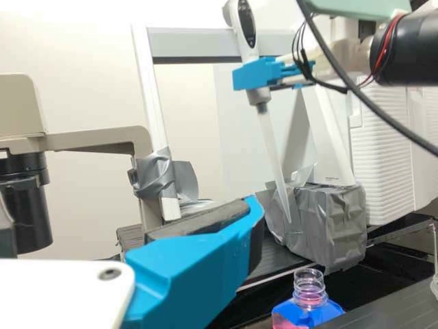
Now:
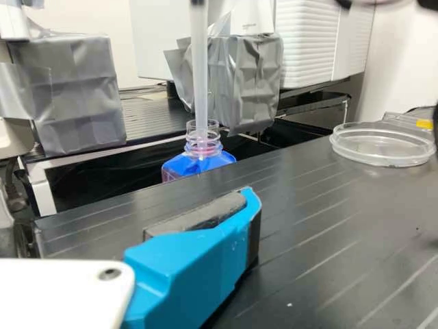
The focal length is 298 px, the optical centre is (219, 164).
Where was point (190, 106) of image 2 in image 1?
[280, 239]
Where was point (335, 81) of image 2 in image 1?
[418, 210]
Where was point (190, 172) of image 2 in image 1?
[303, 323]
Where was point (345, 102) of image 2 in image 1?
[432, 225]
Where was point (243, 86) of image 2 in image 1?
[334, 230]
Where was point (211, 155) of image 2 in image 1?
[318, 305]
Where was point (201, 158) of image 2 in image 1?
[310, 308]
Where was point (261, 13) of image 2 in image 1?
[343, 170]
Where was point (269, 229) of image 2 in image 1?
out of view
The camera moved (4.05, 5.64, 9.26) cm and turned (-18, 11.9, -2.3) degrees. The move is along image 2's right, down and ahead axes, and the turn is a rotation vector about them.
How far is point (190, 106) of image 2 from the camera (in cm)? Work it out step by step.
Same point in image 1: (280, 239)
Lens distortion: small
Without the rotation = (280, 239) rotated by (18, -11.9, 2.3) degrees = (215, 144)
Shift in y = 144 − 106 = 38 px
Pixels from centre = 144 − 164 = -20 px
Depth = (focal length × move down − pixels from centre × move ahead) / shift = (298 × 5.64 − (-20) × 9.26) / 38 = (1680.72 − (-185.2)) / 38 = 1865.92 / 38 = 49.1 cm
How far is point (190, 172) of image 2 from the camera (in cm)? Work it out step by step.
Same point in image 1: (303, 323)
Lens distortion: small
Without the rotation = (303, 323) rotated by (18, -11.9, 2.3) degrees = (230, 215)
Shift in y = 215 − 172 = 43 px
Pixels from centre = 215 − 164 = 51 px
Depth = (focal length × move down − pixels from centre × move ahead) / shift = (298 × 5.64 − 51 × 9.26) / 43 = (1680.72 − 472.26) / 43 = 1208.46 / 43 = 28.1 cm
